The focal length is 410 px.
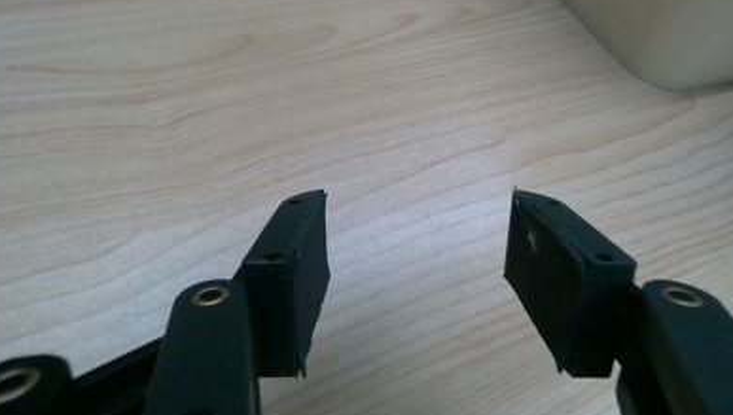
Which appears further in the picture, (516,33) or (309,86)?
(516,33)

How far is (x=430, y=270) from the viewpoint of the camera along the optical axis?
14.9 centimetres

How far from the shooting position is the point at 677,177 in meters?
0.191

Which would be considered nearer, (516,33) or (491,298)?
(491,298)

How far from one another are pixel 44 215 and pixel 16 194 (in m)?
0.014

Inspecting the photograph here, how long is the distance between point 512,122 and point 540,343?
0.104 meters

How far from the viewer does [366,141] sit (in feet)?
0.580

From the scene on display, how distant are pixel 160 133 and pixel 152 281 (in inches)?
2.46

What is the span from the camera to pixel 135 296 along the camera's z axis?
131mm

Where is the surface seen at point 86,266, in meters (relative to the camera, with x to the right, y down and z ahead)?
(-0.090, 0.019, 0.134)

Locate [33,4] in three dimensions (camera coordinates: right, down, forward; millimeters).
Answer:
(-155, -94, 193)

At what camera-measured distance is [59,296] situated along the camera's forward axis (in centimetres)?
12.9

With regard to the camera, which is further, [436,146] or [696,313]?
[436,146]

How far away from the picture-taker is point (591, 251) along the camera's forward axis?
7.2 cm

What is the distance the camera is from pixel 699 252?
0.169m

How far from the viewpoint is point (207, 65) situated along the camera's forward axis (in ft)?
0.614

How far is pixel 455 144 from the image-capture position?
183 mm

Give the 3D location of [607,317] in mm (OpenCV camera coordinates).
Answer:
(42, 19, 71)

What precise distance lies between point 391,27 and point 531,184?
11.4 cm

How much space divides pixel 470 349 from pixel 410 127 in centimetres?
9.7

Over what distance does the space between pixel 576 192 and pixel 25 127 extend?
224 millimetres

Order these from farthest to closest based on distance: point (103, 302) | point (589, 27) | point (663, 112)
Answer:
1. point (589, 27)
2. point (663, 112)
3. point (103, 302)

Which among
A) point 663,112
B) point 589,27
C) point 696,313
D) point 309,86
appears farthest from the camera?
point 589,27
